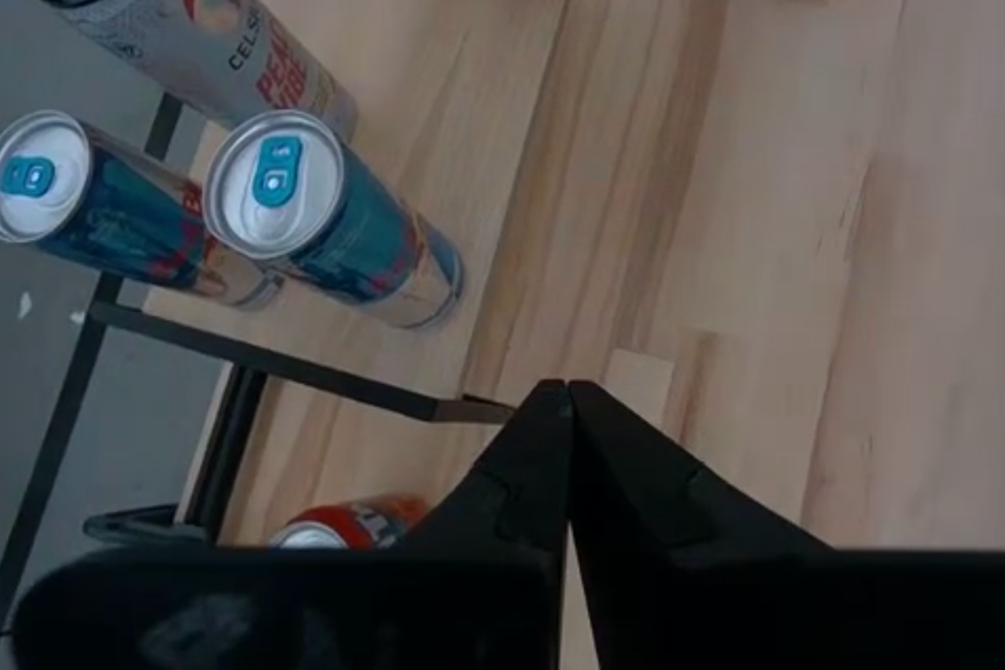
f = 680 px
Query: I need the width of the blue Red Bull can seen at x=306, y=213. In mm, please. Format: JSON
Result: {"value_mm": 44}
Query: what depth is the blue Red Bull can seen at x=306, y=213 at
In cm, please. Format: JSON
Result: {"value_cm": 21.7}
